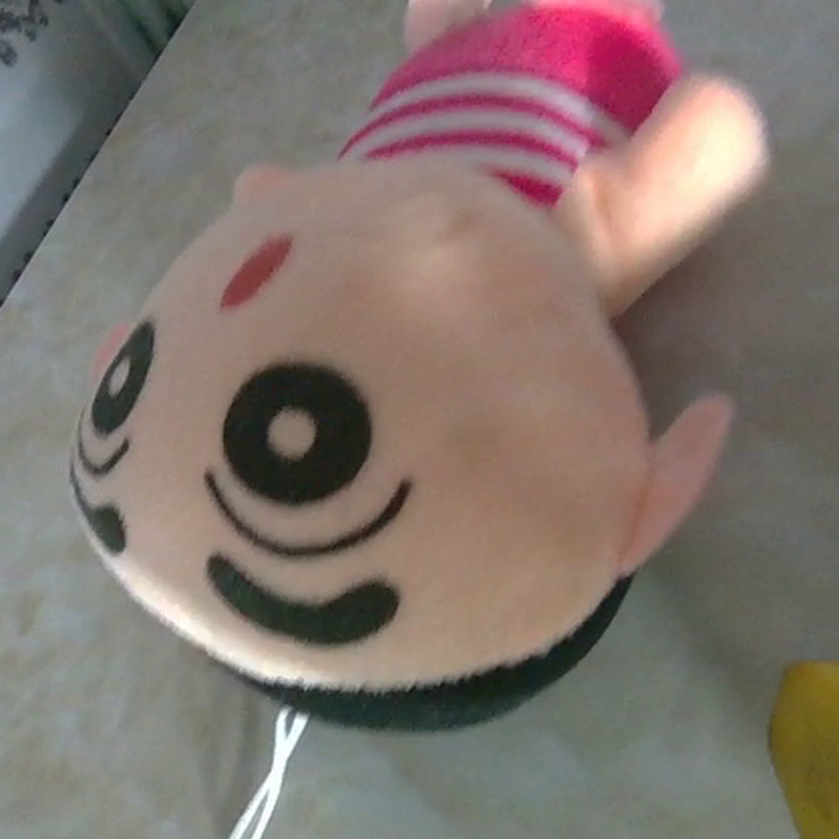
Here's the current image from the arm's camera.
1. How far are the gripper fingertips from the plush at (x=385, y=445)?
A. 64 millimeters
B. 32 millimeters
B
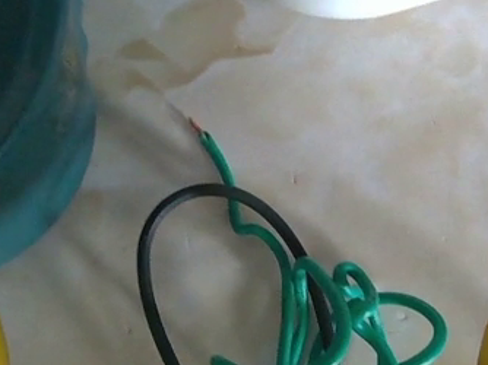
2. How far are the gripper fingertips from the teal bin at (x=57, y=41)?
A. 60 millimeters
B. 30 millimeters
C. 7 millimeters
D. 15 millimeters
A
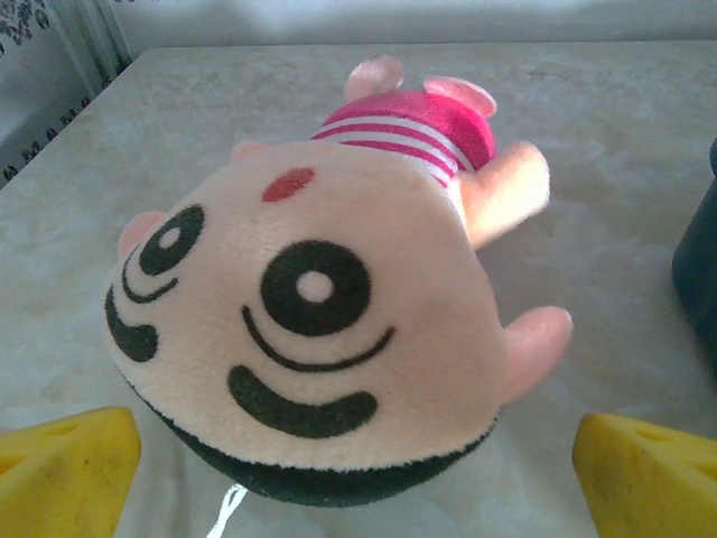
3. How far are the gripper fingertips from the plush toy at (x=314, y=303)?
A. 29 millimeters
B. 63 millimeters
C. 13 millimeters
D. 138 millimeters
A
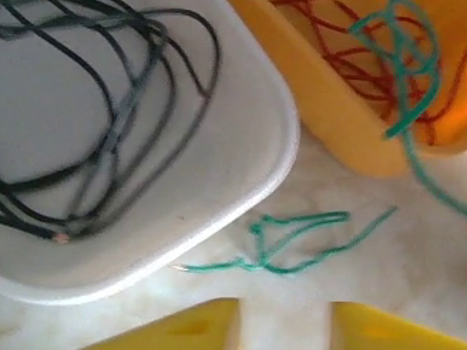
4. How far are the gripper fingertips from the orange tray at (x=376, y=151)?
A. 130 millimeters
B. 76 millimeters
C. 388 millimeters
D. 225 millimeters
D
